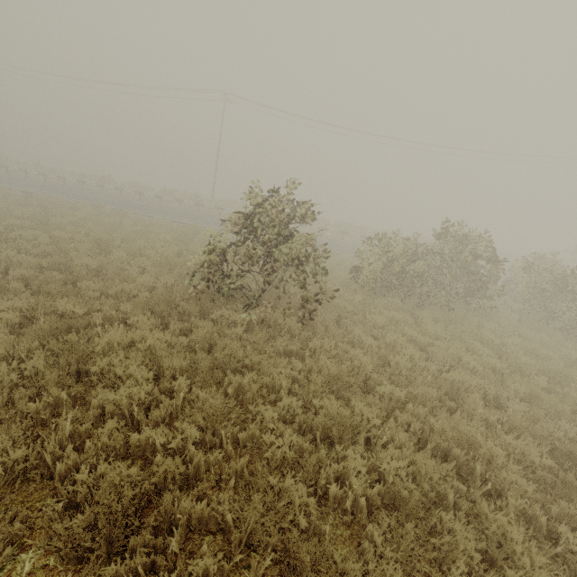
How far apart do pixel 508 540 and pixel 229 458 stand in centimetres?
339

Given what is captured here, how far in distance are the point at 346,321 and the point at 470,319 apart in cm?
543

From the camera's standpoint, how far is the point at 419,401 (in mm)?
5711

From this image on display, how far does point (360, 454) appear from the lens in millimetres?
4156

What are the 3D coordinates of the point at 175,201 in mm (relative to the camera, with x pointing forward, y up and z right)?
(27828, 8392, -10914)

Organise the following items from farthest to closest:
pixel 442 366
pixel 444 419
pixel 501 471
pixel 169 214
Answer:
pixel 169 214 → pixel 442 366 → pixel 444 419 → pixel 501 471

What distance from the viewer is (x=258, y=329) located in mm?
7215

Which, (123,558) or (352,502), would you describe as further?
(352,502)

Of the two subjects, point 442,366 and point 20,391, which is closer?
point 20,391

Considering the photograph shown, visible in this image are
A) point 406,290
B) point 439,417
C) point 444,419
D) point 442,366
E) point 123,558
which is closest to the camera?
point 123,558

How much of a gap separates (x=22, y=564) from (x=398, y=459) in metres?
4.39

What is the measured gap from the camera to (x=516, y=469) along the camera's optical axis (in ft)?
13.6

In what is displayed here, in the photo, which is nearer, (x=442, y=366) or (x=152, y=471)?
(x=152, y=471)

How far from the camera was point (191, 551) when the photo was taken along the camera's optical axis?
2.99 metres

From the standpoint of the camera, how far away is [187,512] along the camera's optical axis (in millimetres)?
3035

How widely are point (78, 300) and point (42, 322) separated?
30.3 inches

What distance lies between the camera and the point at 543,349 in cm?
887

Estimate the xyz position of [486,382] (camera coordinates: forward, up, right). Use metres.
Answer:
(6.42, -2.10, 4.40)

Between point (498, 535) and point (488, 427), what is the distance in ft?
9.25

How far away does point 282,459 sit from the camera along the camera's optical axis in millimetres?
4043

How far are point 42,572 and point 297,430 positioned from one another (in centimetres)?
314

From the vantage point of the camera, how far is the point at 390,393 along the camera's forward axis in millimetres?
5891
